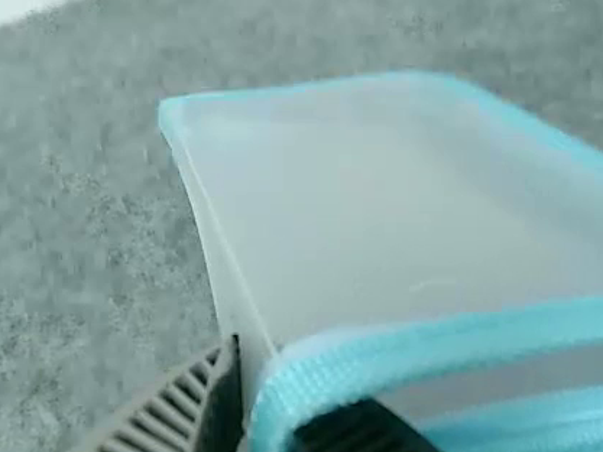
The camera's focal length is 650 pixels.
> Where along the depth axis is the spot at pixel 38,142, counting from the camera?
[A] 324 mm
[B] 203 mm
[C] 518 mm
A
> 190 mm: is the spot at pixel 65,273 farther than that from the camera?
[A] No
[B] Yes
B
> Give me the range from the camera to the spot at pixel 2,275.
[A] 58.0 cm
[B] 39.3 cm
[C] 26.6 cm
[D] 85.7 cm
C
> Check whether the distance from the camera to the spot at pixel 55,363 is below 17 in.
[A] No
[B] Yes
B
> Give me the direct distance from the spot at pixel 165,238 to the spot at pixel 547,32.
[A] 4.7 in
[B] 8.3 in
B
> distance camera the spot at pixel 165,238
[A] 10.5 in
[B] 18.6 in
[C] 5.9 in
A
